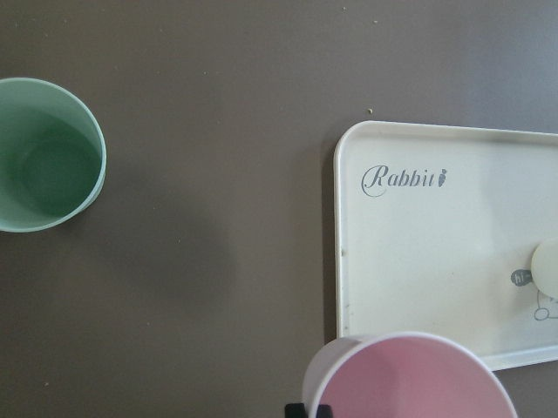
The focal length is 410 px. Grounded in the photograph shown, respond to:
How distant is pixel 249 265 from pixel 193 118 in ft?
0.395

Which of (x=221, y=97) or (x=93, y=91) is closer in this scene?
(x=93, y=91)

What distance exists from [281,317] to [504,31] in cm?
35.7

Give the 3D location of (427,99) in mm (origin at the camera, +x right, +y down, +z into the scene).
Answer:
(137, -103, 374)

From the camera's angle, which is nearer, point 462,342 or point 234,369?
point 234,369

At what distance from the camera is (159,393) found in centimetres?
29.3

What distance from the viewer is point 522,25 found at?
41.3cm

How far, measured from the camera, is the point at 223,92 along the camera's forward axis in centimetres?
31.6

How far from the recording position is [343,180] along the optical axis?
13.44 inches

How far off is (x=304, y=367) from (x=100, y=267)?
17.4 cm

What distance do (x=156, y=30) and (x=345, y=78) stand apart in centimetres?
15.7

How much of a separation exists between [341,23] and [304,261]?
8.17 inches

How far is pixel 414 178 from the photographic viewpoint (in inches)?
14.32

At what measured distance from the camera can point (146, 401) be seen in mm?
290

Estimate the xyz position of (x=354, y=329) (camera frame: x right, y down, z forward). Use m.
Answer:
(0.063, 0.099, 0.339)

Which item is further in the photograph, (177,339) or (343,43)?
(343,43)

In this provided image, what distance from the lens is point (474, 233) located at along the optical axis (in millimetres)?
381

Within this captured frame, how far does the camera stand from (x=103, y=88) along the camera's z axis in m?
0.290

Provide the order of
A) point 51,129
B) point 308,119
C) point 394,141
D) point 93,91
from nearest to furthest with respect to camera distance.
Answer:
point 51,129, point 93,91, point 308,119, point 394,141

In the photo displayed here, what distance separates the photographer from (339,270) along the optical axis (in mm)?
333

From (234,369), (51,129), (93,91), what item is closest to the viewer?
(51,129)

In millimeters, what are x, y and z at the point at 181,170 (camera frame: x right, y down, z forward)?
(-73, -31, 304)

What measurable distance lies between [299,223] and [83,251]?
16.1 centimetres
